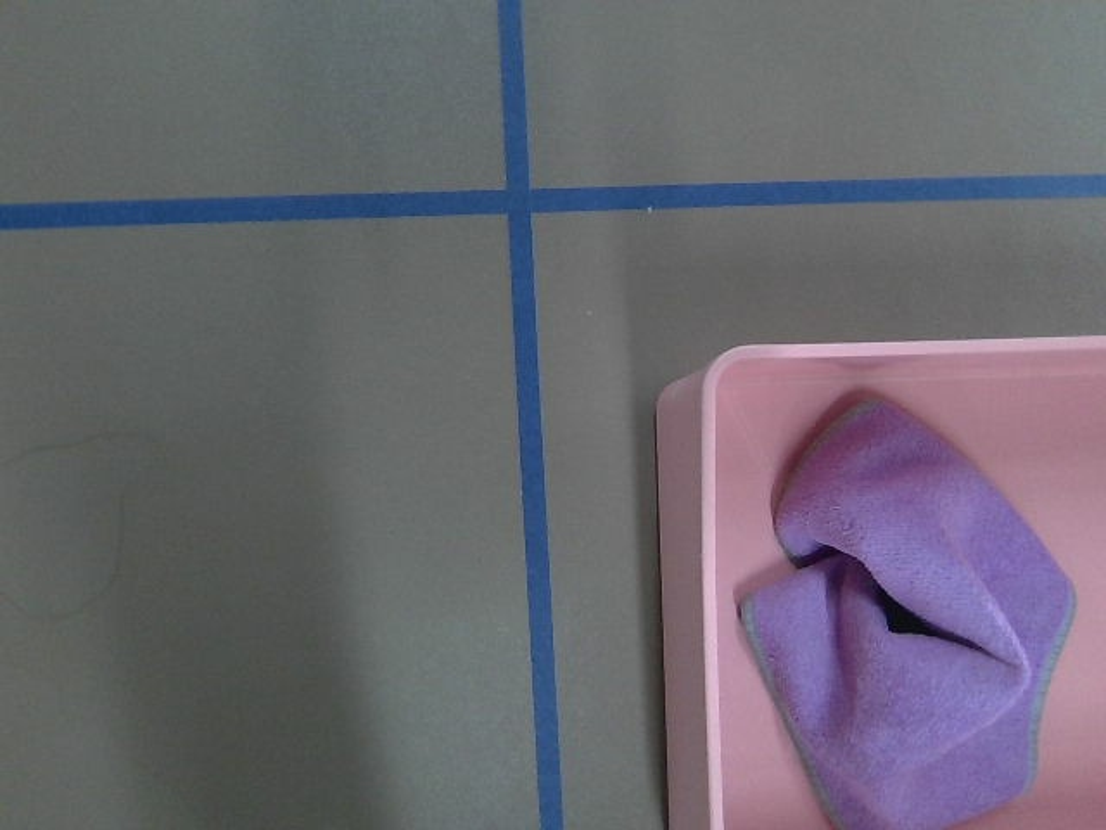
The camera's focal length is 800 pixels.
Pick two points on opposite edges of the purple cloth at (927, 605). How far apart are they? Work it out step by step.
Physical size ≈ 13.5 cm
Edges: (765, 680), (1046, 551)
Apparent size = √((1046 - 765)² + (680 - 551)²) = 309 px
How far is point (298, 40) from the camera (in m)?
0.330
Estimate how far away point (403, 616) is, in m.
0.341
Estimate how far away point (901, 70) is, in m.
0.358
